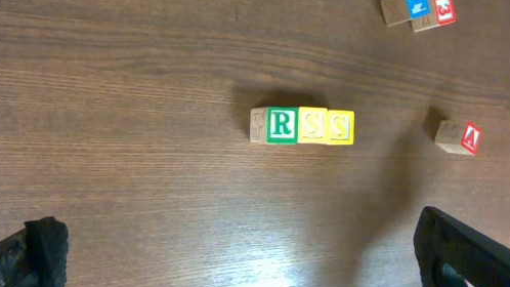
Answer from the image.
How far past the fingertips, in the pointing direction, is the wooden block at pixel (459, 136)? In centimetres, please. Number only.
25.3
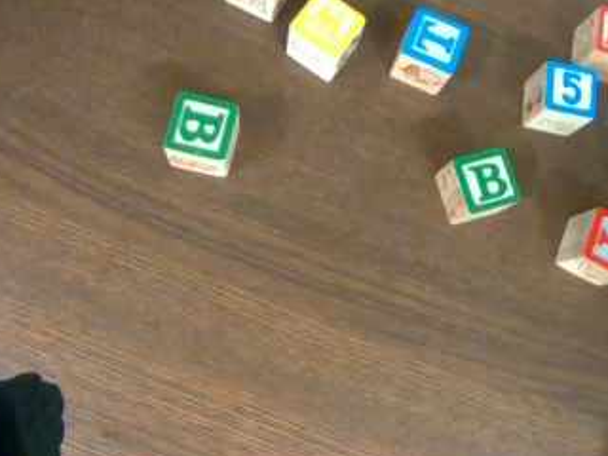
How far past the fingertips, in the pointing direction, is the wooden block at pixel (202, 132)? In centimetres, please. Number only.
20.8
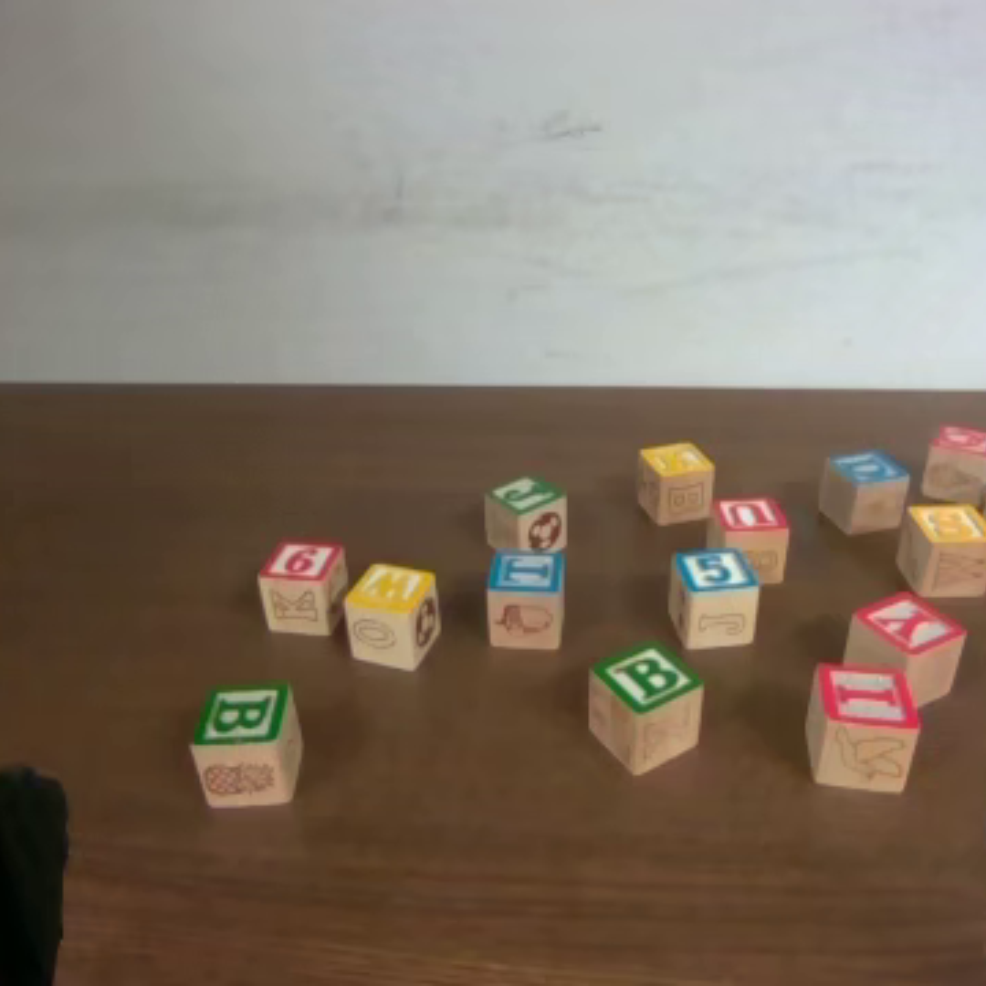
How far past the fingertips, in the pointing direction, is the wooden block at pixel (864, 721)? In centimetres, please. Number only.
16.4
